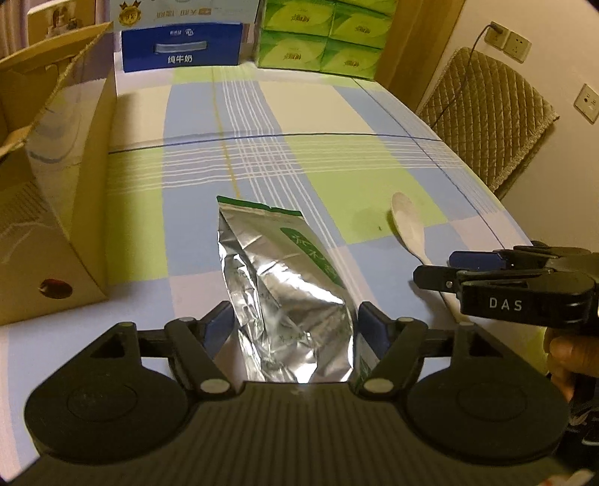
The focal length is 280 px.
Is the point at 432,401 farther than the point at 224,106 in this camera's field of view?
No

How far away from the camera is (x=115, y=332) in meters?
0.077

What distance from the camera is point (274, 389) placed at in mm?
61

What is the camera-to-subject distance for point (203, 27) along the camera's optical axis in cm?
37.1

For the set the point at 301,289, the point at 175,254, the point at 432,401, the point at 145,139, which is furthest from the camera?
the point at 145,139

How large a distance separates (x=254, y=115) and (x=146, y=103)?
160 millimetres

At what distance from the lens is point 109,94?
253mm

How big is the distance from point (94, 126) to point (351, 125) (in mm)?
331

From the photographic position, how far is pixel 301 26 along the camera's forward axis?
1.358ft

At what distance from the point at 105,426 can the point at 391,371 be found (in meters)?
0.071

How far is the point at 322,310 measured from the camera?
0.402 ft

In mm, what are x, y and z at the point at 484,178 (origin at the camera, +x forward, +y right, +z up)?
(713, 571, 191)

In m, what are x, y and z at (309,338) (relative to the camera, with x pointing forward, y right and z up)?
(0.118, 0.005, -0.043)

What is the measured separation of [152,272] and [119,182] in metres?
0.112

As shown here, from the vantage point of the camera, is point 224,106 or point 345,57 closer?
point 224,106

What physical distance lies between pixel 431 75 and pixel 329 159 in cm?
90.7

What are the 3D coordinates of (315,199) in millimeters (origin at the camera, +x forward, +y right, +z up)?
(266, 16, 39)

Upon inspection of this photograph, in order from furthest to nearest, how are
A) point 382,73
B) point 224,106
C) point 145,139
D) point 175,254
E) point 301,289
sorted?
1. point 382,73
2. point 224,106
3. point 145,139
4. point 175,254
5. point 301,289

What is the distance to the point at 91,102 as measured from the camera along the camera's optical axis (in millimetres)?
168

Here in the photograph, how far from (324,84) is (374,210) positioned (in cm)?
33.1

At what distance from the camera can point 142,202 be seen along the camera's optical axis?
218 mm

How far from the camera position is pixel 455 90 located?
0.739 meters

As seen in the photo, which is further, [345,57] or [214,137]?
[345,57]
